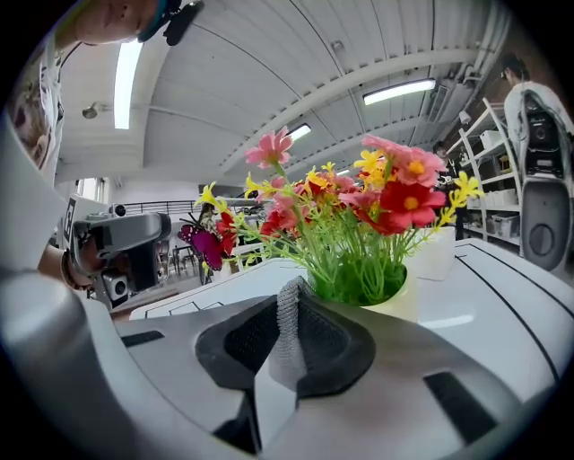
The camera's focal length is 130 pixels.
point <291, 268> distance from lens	46.4 cm
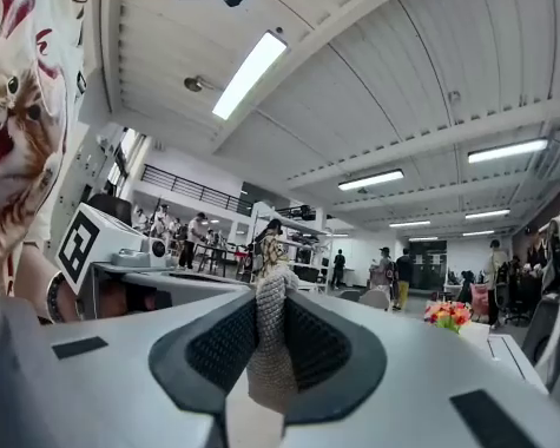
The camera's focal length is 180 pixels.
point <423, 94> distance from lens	139.6 cm
